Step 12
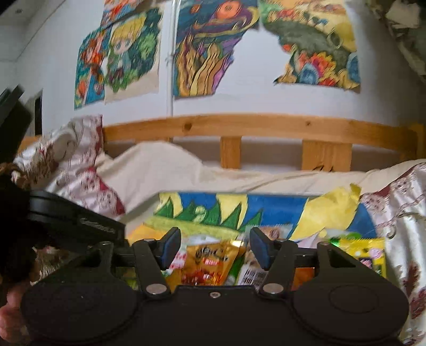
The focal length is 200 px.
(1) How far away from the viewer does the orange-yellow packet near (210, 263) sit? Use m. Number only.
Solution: 0.187
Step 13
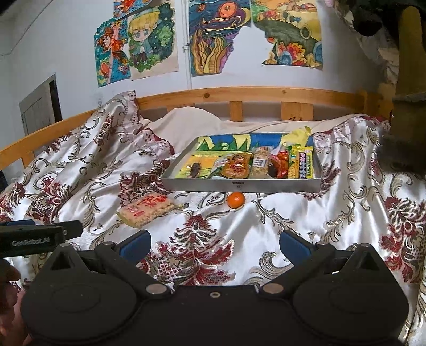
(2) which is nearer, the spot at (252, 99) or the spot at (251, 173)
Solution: spot at (251, 173)
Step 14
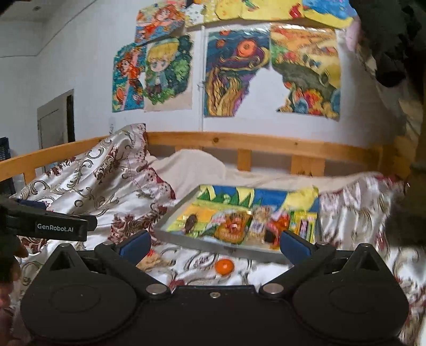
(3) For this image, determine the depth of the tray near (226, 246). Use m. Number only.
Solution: 0.359
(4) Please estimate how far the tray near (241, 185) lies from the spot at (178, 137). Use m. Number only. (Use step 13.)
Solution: 0.366
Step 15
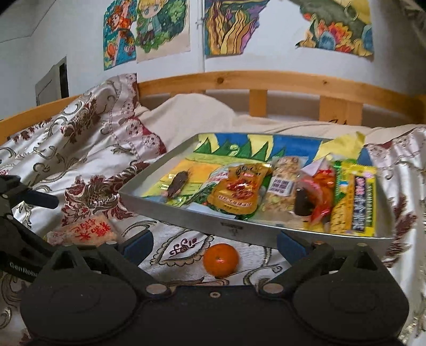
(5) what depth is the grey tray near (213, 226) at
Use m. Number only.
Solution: 0.214
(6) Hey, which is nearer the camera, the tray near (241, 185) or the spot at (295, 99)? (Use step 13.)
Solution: tray near (241, 185)
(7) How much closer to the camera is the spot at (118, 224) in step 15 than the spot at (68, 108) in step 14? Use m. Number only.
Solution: 0.811
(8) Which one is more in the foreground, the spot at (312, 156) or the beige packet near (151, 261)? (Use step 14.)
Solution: beige packet near (151, 261)
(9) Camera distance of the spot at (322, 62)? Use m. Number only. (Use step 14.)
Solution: 0.543
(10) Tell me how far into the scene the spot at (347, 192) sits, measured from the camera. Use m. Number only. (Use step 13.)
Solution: 0.327
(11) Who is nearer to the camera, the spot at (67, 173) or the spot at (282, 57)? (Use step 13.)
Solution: spot at (67, 173)
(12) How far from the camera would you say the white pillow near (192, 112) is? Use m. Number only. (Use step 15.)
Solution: 0.500
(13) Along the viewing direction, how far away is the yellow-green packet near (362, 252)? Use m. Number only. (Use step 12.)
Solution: 0.130
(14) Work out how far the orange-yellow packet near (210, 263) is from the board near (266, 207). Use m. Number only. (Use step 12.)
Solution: 0.156
